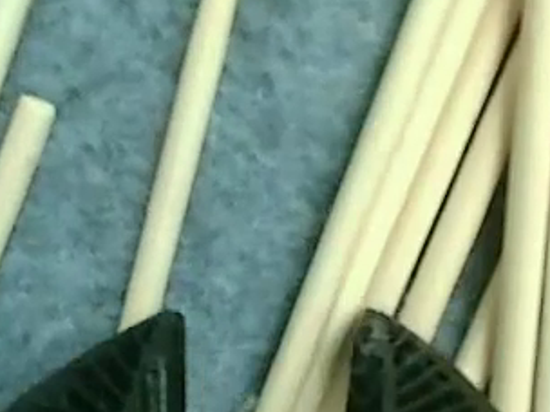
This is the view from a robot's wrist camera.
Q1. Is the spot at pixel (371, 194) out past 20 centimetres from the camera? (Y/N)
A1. N

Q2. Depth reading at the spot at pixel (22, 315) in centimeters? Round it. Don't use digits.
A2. Thirteen centimetres

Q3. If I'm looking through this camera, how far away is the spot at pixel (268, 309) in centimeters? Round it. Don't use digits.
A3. Thirteen centimetres

